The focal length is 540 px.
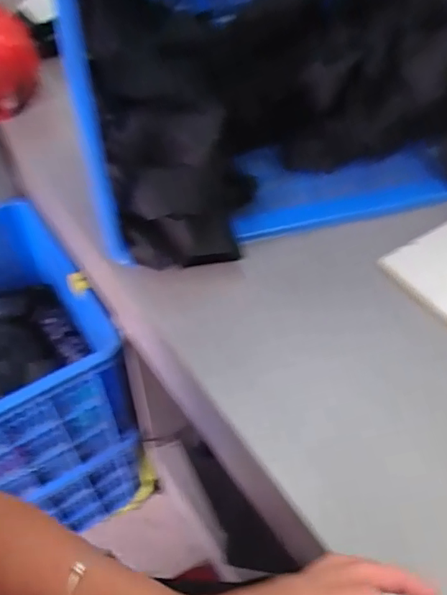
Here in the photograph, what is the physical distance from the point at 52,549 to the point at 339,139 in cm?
62.6

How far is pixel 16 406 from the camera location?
728 millimetres

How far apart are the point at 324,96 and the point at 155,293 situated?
34.0 cm

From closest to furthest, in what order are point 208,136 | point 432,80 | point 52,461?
point 208,136, point 432,80, point 52,461

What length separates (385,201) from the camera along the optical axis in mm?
733

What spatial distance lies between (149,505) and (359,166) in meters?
0.848

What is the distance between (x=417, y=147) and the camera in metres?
0.771

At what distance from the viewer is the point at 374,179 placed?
75.0 cm

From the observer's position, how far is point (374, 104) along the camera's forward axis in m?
0.729

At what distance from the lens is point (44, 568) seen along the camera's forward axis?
1.200ft

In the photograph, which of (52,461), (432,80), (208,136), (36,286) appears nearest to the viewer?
(208,136)

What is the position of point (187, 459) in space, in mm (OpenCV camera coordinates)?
(-71, 326, 1053)

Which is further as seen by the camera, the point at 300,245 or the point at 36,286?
the point at 36,286

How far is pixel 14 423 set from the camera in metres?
0.760

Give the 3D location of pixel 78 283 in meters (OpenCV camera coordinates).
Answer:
(-0.228, -0.021, 0.834)

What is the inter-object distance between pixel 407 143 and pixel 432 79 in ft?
0.320

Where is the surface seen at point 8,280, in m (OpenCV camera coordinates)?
(-0.417, -0.032, 1.017)

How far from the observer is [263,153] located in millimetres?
778

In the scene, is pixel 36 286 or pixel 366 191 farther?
pixel 36 286

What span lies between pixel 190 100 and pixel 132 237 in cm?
16.9

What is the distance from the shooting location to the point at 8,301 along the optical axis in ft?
3.385

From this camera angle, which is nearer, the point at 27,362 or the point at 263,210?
the point at 263,210

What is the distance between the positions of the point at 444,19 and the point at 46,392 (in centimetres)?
70.1
